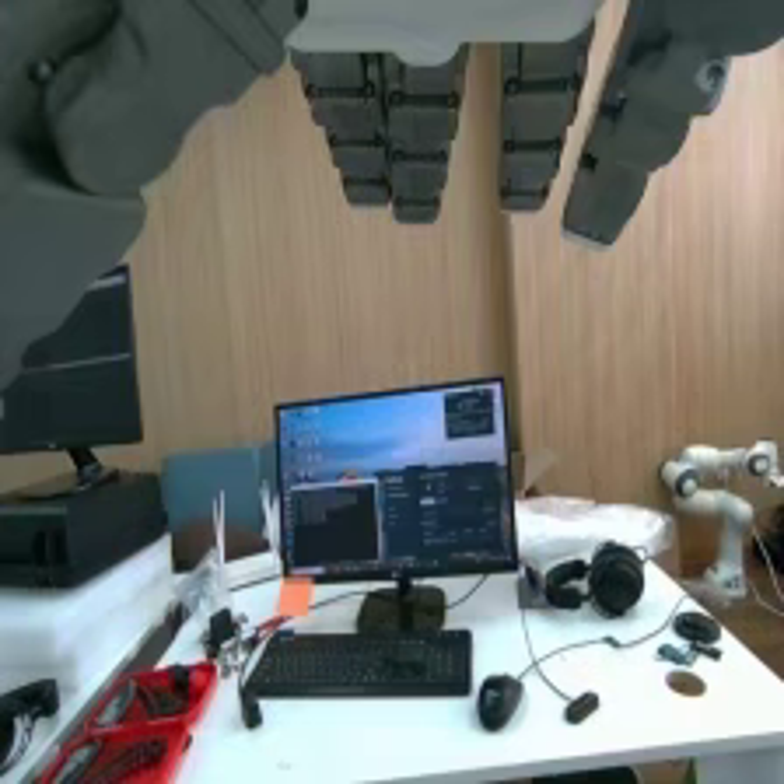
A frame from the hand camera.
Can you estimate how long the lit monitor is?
About 52.6 centimeters
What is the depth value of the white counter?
About 76.3 centimeters
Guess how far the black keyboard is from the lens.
About 93.9 centimeters
